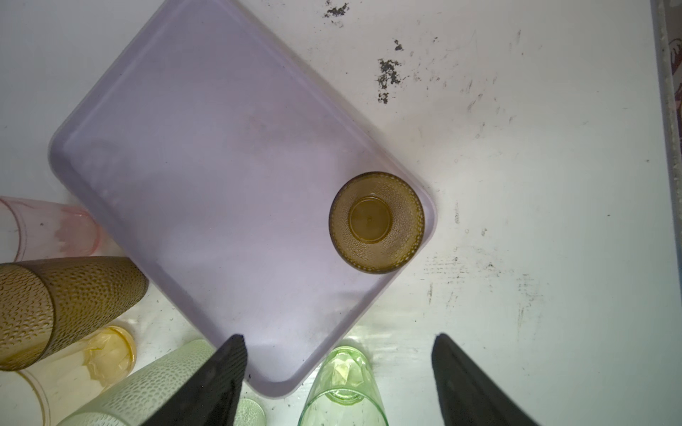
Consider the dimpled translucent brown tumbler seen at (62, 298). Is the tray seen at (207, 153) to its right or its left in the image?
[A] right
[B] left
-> [A] right
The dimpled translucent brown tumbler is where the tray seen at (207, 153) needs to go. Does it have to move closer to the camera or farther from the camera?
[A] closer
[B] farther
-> [A] closer
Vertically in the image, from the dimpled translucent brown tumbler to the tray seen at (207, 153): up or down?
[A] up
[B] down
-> [A] up
